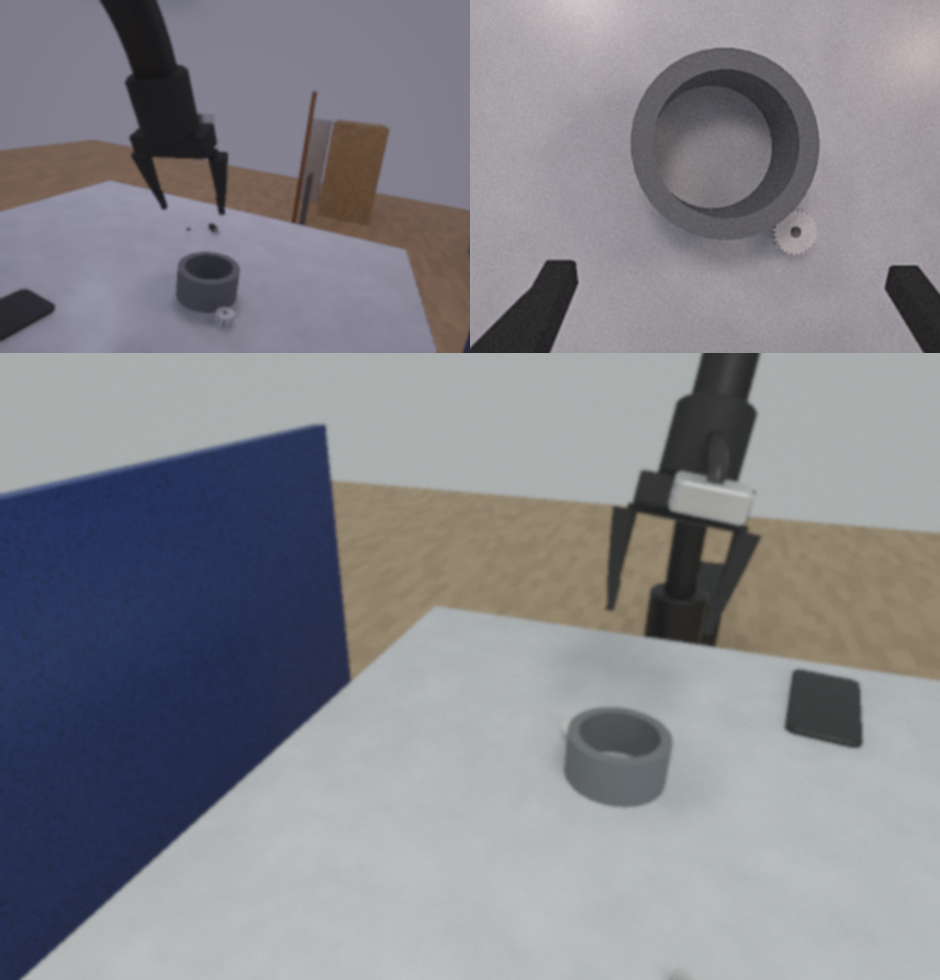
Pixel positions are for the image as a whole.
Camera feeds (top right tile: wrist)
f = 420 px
Would you say the roll of tape seen at column 783, row 126 is left or right of the gripper? Answer: My answer: right.
The distance from the gripper fingertips to the gear seen at column 799, row 233 is what in cm? Answer: That's about 15.6 centimeters.
Please estimate how far the roll of tape seen at column 783, row 126 lies ahead of the gripper tips along its pointing axis. Give it in cm. Answer: Approx. 13.8 centimeters.
